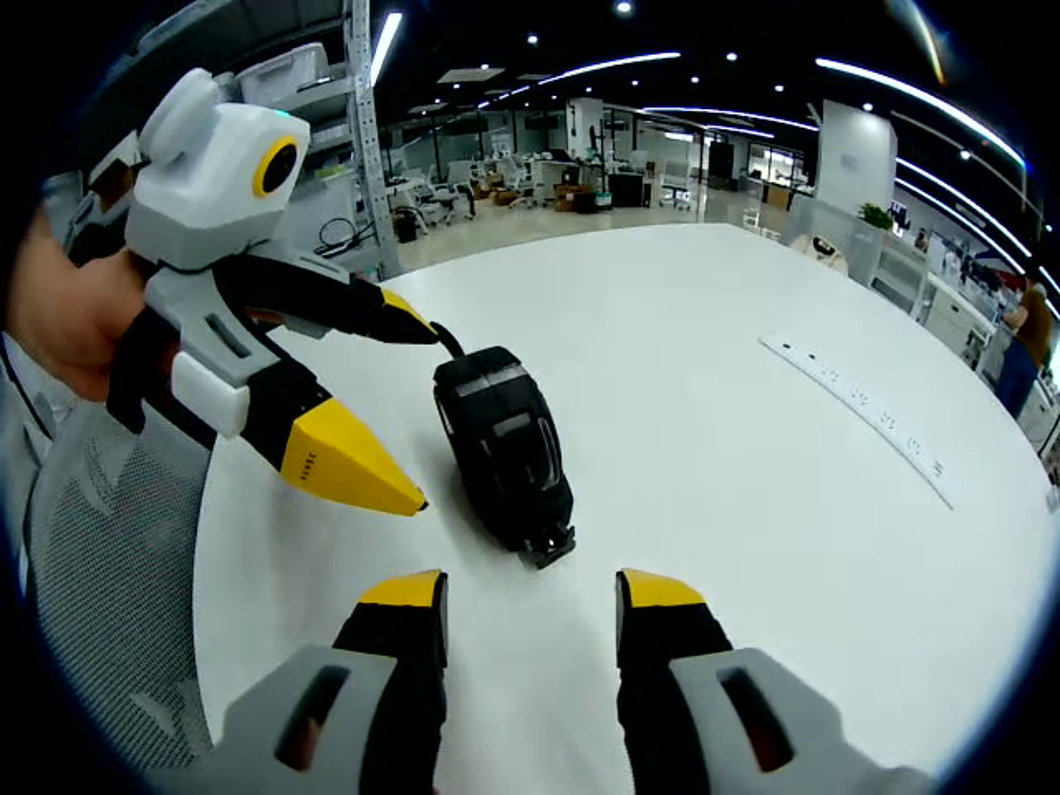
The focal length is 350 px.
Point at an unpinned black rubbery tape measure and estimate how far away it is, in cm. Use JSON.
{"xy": [501, 446], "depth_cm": 14.6}
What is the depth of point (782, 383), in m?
0.271
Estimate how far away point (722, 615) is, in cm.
14.0
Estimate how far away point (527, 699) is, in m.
0.119
